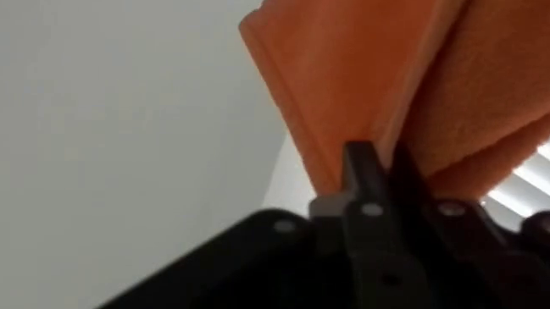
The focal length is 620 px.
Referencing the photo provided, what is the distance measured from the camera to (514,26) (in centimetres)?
15.0

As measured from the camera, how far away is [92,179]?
0.671 metres

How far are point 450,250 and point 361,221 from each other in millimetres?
18

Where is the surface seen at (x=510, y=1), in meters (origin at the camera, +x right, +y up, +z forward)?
(0.056, 0.037, 0.148)

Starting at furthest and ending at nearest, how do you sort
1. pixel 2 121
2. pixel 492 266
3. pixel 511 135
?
pixel 2 121 > pixel 511 135 > pixel 492 266

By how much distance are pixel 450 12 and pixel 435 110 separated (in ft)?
0.080

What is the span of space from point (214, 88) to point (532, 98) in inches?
22.70

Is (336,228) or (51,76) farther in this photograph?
(51,76)

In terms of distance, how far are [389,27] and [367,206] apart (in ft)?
0.190

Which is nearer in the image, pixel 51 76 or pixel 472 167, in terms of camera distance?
pixel 472 167

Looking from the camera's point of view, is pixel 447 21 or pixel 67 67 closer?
pixel 447 21

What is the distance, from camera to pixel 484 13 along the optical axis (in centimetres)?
14.9

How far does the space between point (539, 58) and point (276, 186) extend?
0.594m

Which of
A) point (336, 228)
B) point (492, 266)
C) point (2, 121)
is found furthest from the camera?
point (2, 121)

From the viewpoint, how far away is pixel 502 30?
0.150 meters

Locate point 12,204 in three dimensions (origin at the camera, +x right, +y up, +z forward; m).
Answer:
(-0.276, -0.052, 0.649)

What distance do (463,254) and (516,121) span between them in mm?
59

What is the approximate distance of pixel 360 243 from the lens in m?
0.113

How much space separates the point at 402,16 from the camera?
163 millimetres

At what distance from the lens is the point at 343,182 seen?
0.158 m

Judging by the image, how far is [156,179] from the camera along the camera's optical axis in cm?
69.1

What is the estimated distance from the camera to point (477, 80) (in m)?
0.153

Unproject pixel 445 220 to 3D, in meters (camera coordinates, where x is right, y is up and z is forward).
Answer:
(0.033, -0.013, 0.125)
